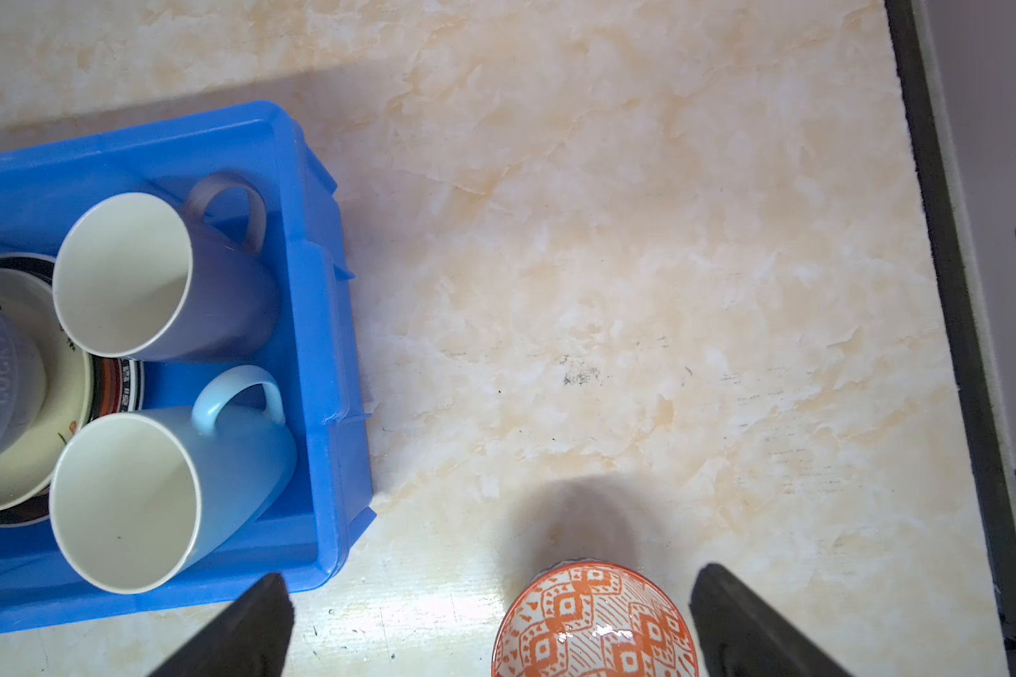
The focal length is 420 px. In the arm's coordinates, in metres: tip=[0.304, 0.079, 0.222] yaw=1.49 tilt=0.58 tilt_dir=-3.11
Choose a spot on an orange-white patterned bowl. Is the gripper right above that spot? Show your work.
Orange-white patterned bowl: pixel (596, 648)
Where the gripper would land: (510, 460)
Gap right in the picture ≈ 0.058 m
Gap up in the picture ≈ -0.117 m
Picture right, in the arm's axes = (cos(yaw), sin(yaw)) = (cos(1.49), sin(1.49)) = (0.081, 0.997)
Picture up, in the arm's axes = (-sin(yaw), cos(yaw)) = (-0.997, 0.081)
Move = gap right × picture right + gap up × picture up = 0.058 × (0.081, 0.997) + (-0.117) × (-0.997, 0.081) = (0.121, 0.048) m
Goal = tip + move = (0.304, 0.079) + (0.121, 0.048) = (0.425, 0.127) m
Distance to move = √(0.121² + 0.048²) = 0.130 m
Lined up (within 0.02 m)? 0.130 ≥ 0.02, so no
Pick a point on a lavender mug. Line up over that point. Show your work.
Lavender mug: pixel (127, 276)
Where the gripper would land: (510, 460)
Gap right in the picture ≈ -0.240 m
Gap up in the picture ≈ 0.114 m
Picture right, in the arm's axes = (cos(yaw), sin(yaw)) = (cos(1.49), sin(1.49)) = (0.081, 0.997)
Picture up, in the arm's axes = (-sin(yaw), cos(yaw)) = (-0.997, 0.081)
Move = gap right × picture right + gap up × picture up = -0.240 × (0.081, 0.997) + 0.114 × (-0.997, 0.081) = (-0.133, -0.230) m
Goal = tip + move = (0.304, 0.079) + (-0.133, -0.230) = (0.171, -0.151) m
Distance to move = √((-0.133)² + (-0.230)²) = 0.266 m
Lined up before moving (within 0.02 m)? 0.266 ≥ 0.02, so no
